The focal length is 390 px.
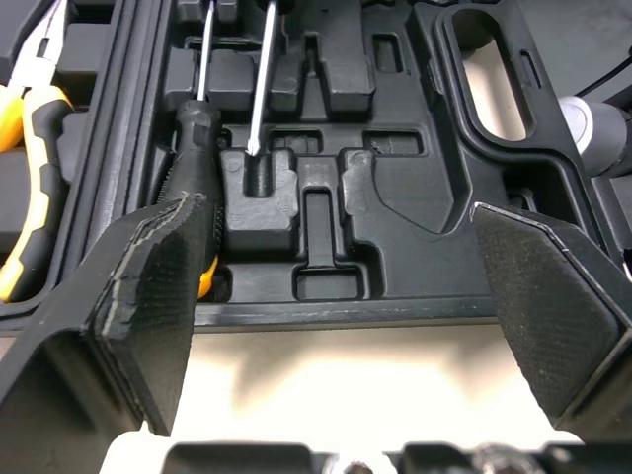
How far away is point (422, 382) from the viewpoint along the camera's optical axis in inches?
5.52

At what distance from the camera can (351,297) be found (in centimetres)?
14.6

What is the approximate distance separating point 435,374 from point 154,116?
0.501 feet

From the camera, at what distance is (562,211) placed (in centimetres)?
16.8

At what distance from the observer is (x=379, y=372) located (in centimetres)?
14.2

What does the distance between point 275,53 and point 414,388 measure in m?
0.159

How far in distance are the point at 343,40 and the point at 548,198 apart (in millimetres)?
124

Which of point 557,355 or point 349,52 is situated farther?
point 349,52

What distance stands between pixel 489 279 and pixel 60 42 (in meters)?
0.205

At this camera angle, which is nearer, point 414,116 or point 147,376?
point 147,376

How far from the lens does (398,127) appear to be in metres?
0.189

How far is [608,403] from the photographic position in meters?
0.061

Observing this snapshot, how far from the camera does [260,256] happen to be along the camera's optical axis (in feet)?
0.492

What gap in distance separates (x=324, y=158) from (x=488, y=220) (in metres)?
0.095

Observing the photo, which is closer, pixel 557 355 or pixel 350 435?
pixel 557 355

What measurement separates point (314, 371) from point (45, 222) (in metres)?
0.110

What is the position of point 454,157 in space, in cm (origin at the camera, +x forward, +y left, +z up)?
(17.5, -6.3, 3.6)

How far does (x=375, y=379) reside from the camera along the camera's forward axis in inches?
5.55

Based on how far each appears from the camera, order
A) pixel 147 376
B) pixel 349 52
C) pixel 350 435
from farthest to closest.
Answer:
pixel 349 52 > pixel 350 435 > pixel 147 376

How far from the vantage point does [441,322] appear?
0.434 ft

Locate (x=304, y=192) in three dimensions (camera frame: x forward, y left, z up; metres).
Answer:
(0.165, 0.005, 0.019)

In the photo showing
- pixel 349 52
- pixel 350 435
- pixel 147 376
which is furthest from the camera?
pixel 349 52

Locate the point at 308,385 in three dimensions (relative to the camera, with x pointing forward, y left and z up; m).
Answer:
(0.140, 0.003, -0.054)
